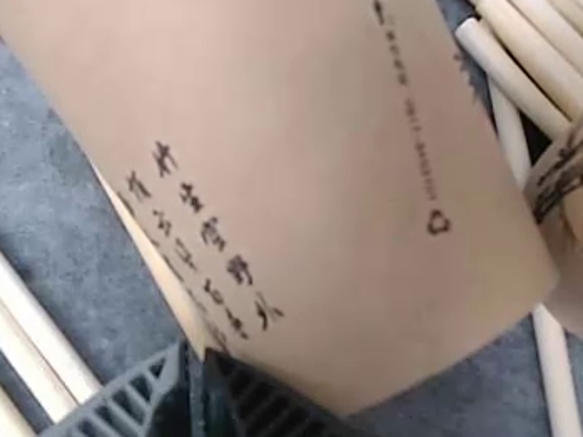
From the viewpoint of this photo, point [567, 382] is 15.9 cm away.
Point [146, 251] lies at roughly 15.3 cm from the camera.
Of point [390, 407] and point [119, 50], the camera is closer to point [119, 50].
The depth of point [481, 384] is 15.9 cm.
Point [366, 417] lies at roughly 15.4 cm from the camera.
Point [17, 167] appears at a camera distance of 15.7 cm.
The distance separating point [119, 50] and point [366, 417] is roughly 9.0 cm.
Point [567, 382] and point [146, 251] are 9.1 cm apart.
